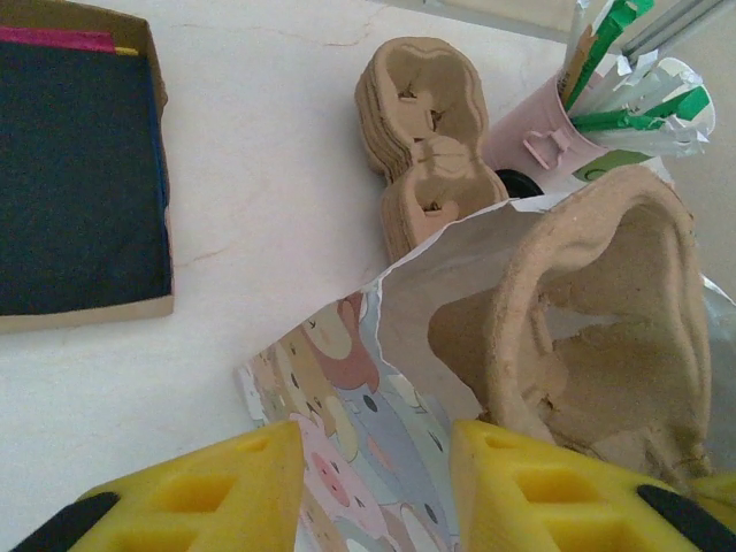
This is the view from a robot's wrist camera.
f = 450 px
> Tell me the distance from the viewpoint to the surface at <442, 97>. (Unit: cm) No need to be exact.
42cm
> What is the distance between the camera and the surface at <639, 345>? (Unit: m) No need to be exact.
0.15m
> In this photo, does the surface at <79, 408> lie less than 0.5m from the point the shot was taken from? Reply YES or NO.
YES
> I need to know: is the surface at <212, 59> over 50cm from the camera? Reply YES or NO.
NO
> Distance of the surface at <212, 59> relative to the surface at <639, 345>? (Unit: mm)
400mm
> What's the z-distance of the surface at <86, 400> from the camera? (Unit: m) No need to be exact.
0.29m
